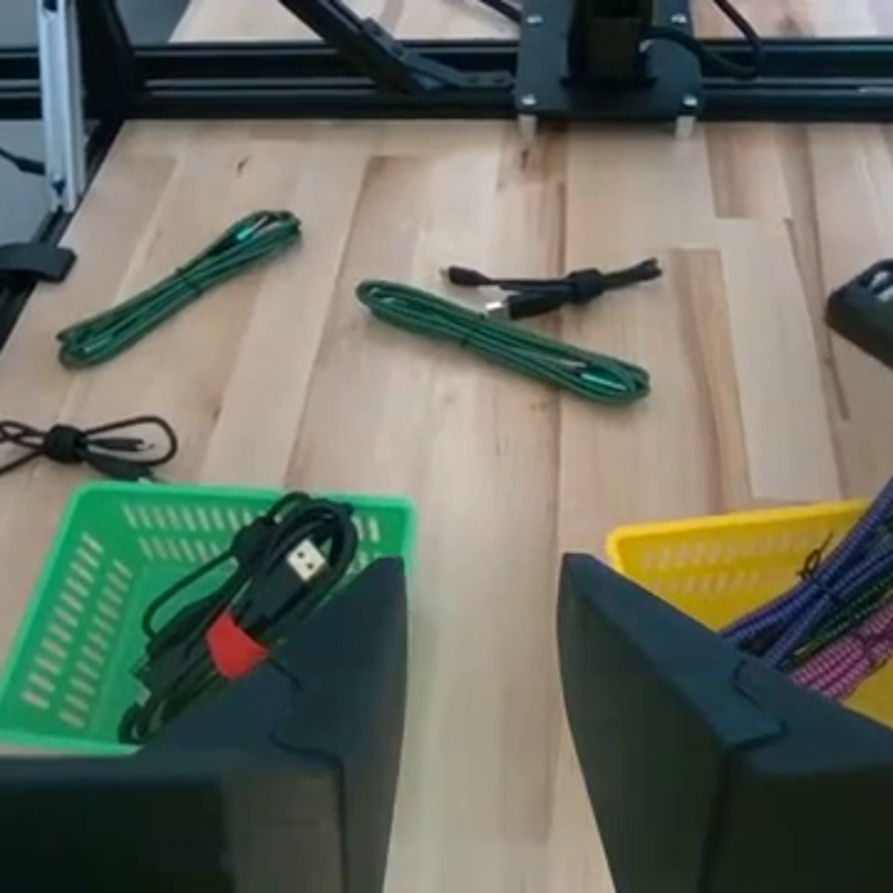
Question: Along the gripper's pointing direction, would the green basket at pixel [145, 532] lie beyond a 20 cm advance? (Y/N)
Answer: Y

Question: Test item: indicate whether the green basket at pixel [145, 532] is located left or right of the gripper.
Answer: left

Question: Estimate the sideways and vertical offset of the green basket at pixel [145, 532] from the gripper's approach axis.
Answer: left by 13.4 cm and down by 10.9 cm

